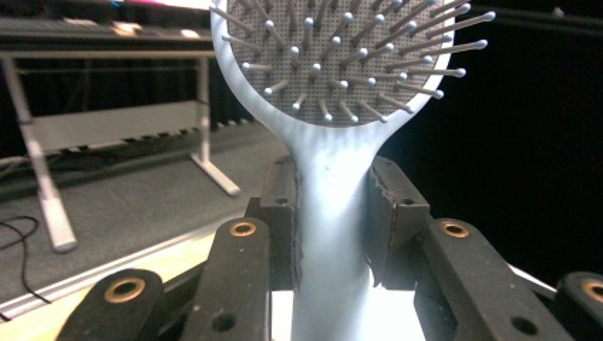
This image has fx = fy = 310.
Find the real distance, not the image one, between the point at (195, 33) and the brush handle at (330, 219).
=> 1137 millimetres
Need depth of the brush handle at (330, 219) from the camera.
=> 91 millimetres
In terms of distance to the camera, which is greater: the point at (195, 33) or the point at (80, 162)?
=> the point at (80, 162)
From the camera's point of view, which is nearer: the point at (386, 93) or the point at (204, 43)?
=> the point at (386, 93)
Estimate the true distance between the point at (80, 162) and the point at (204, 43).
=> 1209 millimetres
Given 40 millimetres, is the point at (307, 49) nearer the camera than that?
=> no
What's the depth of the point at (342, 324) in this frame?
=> 96 millimetres
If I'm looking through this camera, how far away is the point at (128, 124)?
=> 1494 millimetres
